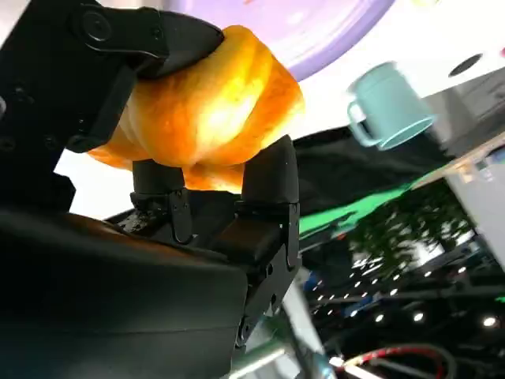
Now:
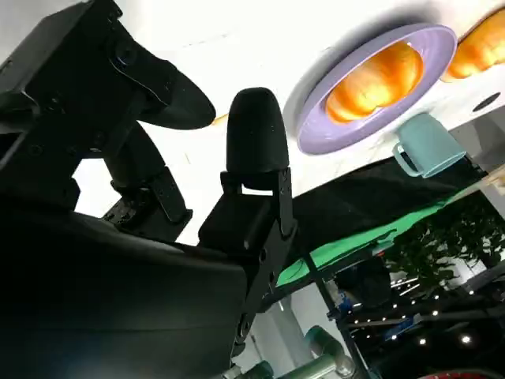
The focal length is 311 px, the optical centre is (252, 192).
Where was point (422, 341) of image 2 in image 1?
[379, 317]
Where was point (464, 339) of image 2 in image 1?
[416, 317]
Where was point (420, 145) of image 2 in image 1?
[380, 105]
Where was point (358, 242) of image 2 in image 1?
[317, 223]
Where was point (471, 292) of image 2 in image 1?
[427, 274]
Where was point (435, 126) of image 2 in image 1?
[400, 83]
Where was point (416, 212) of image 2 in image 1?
[378, 193]
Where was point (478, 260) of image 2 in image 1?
[437, 245]
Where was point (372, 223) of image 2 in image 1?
[328, 203]
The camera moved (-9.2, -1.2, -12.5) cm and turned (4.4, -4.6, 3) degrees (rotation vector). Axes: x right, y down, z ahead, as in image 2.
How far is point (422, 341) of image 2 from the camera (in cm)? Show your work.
In image 1: (379, 317)
Lens distortion: small
Without the rotation = (379, 317) rotated by (-4.4, 4.6, -3) degrees = (422, 343)
Disparity in y = 343 - 341 = 2 px, too small to triangulate
Depth by eye ≈ 488.7 cm
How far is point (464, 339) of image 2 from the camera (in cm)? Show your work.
In image 1: (416, 317)
Lens distortion: small
Without the rotation = (416, 317) rotated by (-4.4, 4.6, -3) degrees = (464, 342)
Disparity in y = 342 - 339 = 3 px, too small to triangulate
Depth by eye ≈ 466.3 cm
